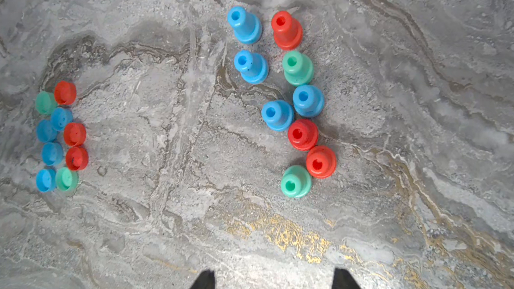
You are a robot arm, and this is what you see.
<question>The caps at 53,153: still ahead of the fingertips after they advance 5.9 inches in the direction they face?
1. Yes
2. No</question>
<answer>1</answer>
<question>Camera view: the caps at 53,153 left or right of the gripper?
1. left
2. right</question>
<answer>1</answer>
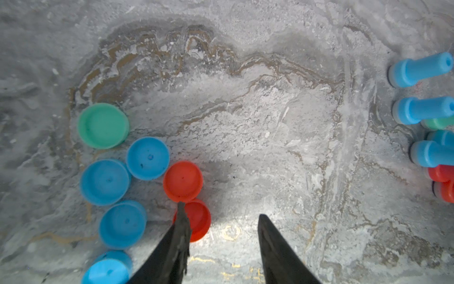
<question>Camera view: the red cap left or right of the gripper?
1. left
2. right</question>
<answer>1</answer>
